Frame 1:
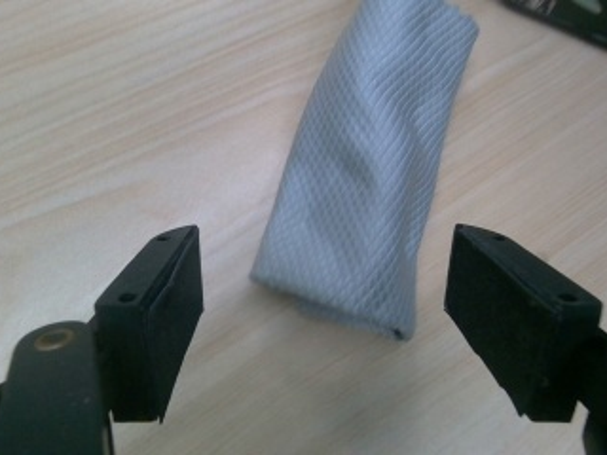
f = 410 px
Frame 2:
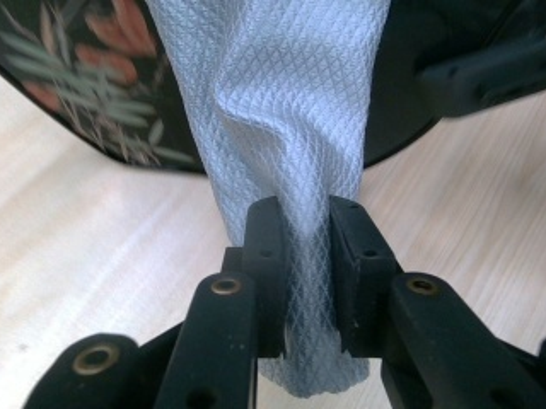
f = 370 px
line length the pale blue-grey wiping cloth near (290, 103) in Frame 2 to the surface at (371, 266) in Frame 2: 2 inches
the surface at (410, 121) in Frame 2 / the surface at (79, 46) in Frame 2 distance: 5 inches
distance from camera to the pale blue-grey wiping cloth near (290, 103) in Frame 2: 4 inches
